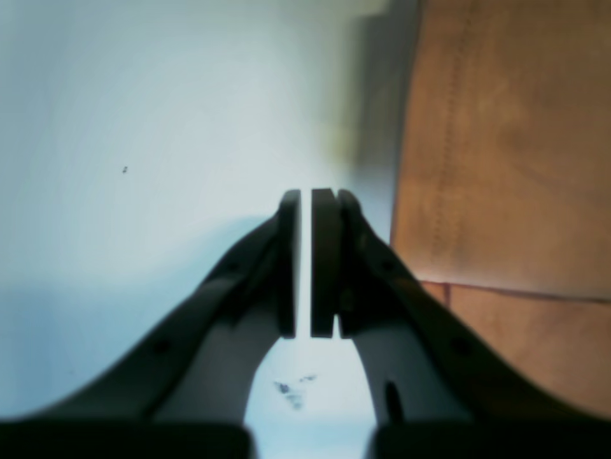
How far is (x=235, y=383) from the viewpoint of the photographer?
8.1 centimetres

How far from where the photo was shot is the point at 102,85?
164 mm

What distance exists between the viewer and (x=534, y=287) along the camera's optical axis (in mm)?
122

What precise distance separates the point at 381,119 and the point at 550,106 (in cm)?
6.2

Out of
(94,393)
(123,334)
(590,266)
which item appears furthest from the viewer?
(123,334)

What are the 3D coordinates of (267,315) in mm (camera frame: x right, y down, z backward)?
(-10, 23, -93)

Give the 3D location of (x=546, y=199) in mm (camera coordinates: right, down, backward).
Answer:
(88, -11, -124)

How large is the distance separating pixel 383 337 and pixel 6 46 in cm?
22.5

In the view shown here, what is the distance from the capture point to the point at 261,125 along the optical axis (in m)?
0.148

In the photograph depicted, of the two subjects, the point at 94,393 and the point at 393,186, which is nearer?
the point at 94,393

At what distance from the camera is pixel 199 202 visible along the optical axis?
0.506 ft

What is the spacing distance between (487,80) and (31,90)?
208 millimetres

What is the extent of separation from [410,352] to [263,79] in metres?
0.125

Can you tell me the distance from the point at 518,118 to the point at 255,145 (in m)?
0.104

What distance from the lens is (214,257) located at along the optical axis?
15.3 centimetres

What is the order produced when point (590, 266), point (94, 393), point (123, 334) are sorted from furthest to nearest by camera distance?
point (123, 334)
point (590, 266)
point (94, 393)

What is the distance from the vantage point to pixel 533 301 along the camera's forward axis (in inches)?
4.82

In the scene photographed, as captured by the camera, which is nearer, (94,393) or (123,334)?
(94,393)

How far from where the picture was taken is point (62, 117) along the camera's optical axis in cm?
16.9

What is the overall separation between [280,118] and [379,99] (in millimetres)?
41

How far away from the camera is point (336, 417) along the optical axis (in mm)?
142

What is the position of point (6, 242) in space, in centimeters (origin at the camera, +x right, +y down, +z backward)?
(-15.1, 0.7, -17.7)

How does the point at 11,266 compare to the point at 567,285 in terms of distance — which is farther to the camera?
the point at 11,266
